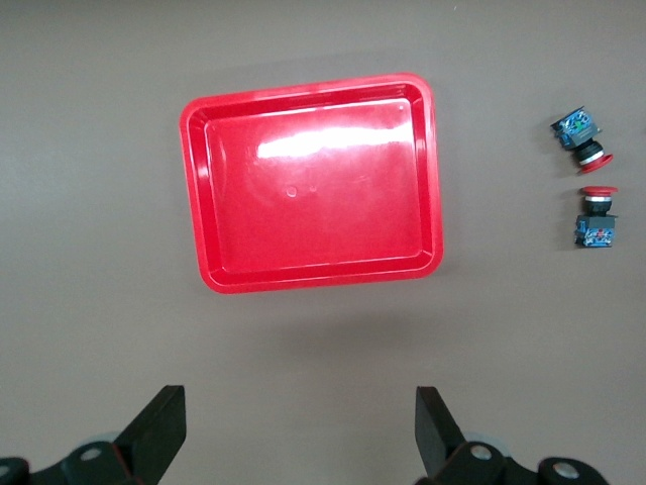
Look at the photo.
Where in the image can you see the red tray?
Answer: 314,183
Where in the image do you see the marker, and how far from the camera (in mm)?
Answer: This photo doesn't show any marker.
